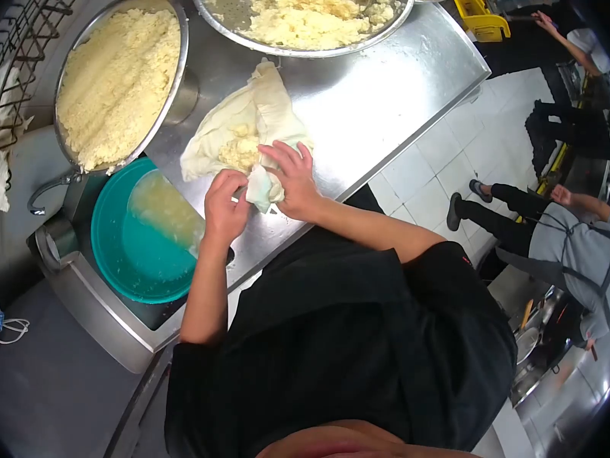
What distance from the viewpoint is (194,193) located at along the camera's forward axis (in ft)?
1.667

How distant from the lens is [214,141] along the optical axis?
46.4 cm

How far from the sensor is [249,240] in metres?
0.567

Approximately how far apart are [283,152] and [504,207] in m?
1.848

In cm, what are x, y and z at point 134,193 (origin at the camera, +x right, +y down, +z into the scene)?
(-66.3, -13.9, 73.1)

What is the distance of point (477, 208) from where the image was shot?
1360mm

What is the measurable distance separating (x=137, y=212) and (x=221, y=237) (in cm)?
66.2

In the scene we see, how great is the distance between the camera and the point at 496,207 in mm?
1322

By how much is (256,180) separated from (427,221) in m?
1.397

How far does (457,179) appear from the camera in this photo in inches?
53.10

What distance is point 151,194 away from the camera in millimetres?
743

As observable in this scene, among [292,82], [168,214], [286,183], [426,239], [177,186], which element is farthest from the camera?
[168,214]

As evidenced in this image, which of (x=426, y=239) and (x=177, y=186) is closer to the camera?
(x=426, y=239)

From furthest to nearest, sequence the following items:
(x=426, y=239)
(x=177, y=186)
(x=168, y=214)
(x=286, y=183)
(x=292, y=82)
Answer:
(x=168, y=214) → (x=177, y=186) → (x=292, y=82) → (x=286, y=183) → (x=426, y=239)

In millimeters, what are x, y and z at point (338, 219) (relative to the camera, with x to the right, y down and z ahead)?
(58, -16, 407)

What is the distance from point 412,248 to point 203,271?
0.338 meters

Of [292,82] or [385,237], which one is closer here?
[385,237]

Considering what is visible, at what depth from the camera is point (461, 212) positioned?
4.470ft

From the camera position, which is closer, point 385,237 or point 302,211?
point 385,237

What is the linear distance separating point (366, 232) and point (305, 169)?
15.9 cm

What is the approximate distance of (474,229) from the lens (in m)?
1.376

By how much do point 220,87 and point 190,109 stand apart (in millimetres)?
84

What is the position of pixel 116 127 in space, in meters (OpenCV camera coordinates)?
(-0.319, -0.175, 0.275)
